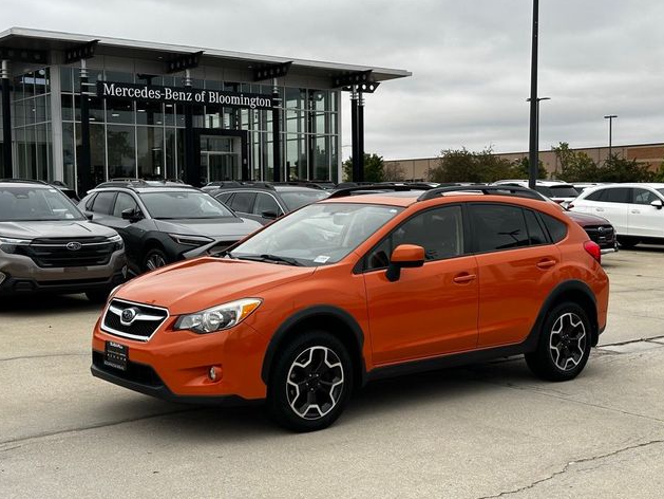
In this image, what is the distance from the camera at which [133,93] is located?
106 feet

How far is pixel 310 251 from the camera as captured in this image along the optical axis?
6.19 metres

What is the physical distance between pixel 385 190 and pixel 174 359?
2.95 metres

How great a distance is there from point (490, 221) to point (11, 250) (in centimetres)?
668

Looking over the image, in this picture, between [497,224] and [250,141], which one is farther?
[250,141]

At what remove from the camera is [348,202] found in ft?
22.5

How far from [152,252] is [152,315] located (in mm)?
7251

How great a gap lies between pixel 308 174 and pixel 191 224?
1217 inches

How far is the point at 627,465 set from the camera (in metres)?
4.94

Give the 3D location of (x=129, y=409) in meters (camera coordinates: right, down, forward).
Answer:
(-1.53, 1.21, 6.15)

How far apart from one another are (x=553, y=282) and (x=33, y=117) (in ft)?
111

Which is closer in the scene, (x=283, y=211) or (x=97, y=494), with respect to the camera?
(x=97, y=494)

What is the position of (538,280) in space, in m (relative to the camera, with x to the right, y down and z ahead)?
(1.73, 0.26, 6.83)

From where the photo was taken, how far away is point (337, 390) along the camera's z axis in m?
5.62

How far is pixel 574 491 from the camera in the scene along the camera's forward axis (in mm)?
4515

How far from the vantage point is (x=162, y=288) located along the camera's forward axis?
5.67 m

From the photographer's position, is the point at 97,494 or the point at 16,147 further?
the point at 16,147

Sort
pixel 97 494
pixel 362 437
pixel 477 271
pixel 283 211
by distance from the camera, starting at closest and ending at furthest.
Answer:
pixel 97 494 < pixel 362 437 < pixel 477 271 < pixel 283 211

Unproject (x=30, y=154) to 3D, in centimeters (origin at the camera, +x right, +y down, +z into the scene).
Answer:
(-1374, -430, 3713)

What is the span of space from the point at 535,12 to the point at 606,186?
5.42 m

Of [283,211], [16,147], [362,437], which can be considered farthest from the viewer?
[16,147]

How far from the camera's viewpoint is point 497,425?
5780 mm

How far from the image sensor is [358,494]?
14.5 ft
